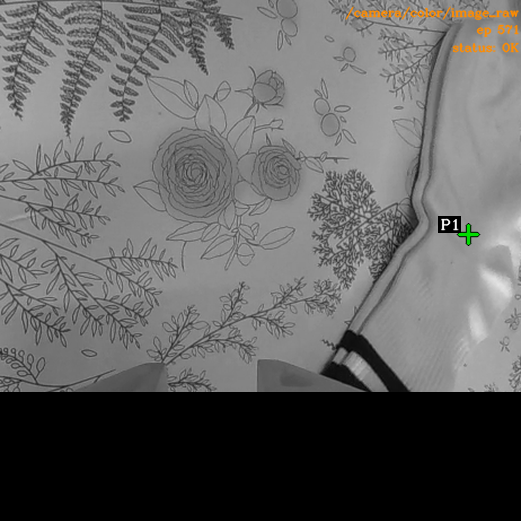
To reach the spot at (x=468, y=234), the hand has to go right.
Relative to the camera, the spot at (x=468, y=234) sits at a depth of 10.4 inches.
